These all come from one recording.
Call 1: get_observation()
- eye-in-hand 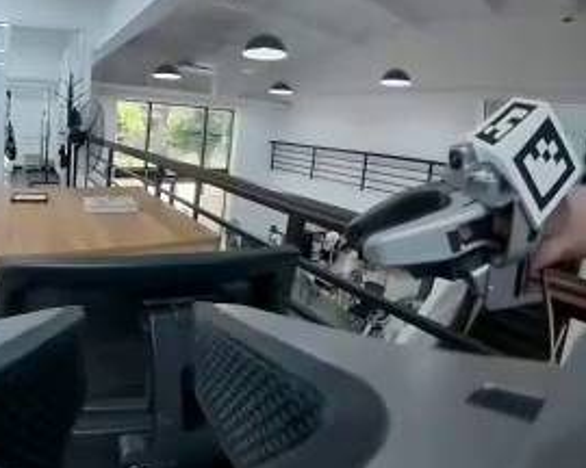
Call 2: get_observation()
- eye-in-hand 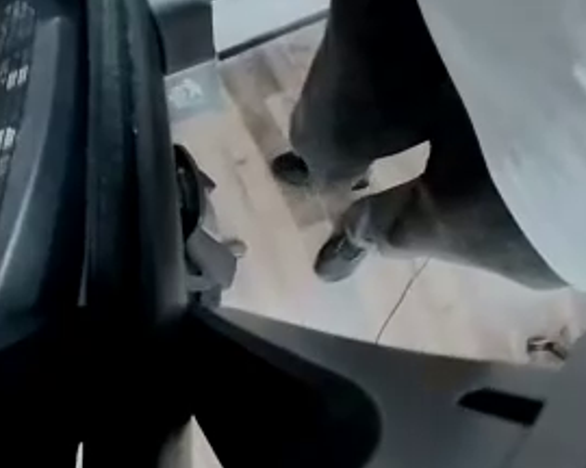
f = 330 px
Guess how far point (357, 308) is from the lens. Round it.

approximately 1.07 m

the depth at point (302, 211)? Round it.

approximately 1.11 m

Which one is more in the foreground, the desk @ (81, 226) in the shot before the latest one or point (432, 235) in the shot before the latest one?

point (432, 235) in the shot before the latest one

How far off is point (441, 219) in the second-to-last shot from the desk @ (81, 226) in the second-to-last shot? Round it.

approximately 1.34 m

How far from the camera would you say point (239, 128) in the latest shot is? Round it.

approximately 1.12 m

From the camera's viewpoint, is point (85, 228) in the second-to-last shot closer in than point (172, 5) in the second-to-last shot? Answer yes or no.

yes

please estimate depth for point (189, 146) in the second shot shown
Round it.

approximately 1.09 m

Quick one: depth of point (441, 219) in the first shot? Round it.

approximately 0.25 m

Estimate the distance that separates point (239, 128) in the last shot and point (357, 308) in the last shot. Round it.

approximately 0.70 m

